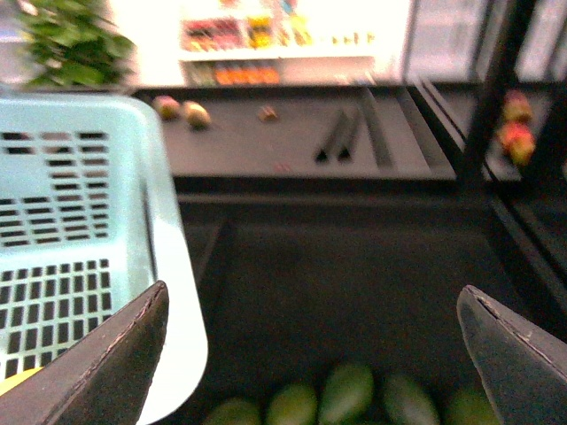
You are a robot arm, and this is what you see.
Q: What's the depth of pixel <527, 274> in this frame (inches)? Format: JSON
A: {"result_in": 23.3}
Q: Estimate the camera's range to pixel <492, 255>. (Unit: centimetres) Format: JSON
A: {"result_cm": 69.5}
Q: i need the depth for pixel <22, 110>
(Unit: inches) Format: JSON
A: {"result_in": 11.2}
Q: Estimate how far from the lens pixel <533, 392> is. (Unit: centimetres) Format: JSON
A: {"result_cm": 7.3}
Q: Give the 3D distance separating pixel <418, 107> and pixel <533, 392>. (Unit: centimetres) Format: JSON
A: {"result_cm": 132.7}
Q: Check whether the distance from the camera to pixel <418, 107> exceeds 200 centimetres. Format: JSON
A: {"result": false}
